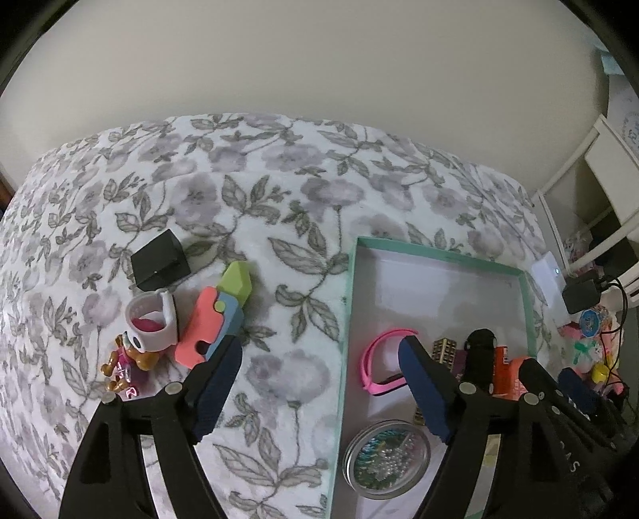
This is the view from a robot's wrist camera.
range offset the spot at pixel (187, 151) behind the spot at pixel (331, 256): 4.1 centimetres
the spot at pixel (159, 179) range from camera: 25.5 centimetres
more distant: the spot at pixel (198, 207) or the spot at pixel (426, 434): the spot at pixel (198, 207)
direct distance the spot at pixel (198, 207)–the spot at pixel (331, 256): 15.7 centimetres
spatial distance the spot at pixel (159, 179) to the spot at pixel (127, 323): 20.8 centimetres
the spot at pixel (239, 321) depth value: 19.3 centimetres
